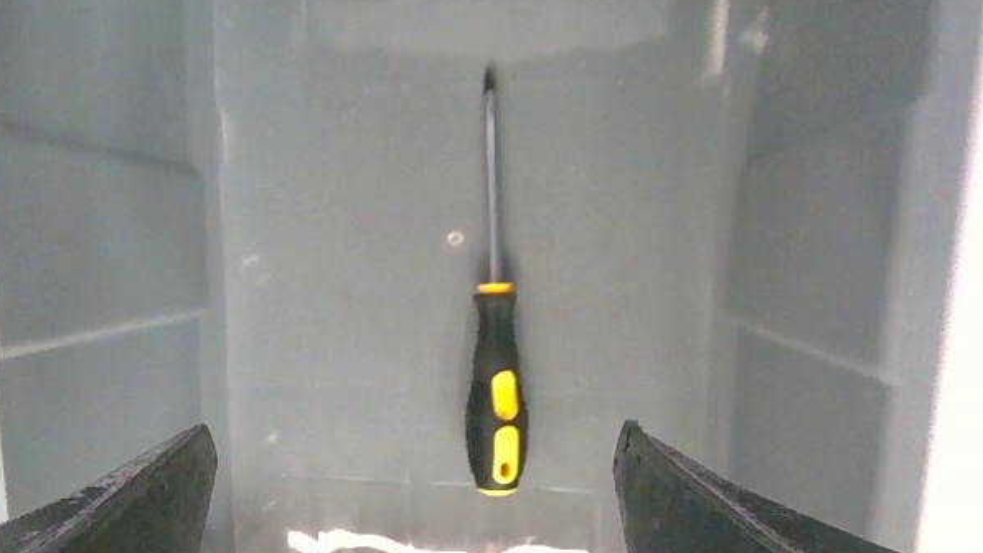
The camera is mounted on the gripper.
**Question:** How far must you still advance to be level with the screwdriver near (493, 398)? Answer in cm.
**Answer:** Something like 11.6 cm.

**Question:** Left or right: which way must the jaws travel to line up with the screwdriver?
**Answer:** Right, no doubt.

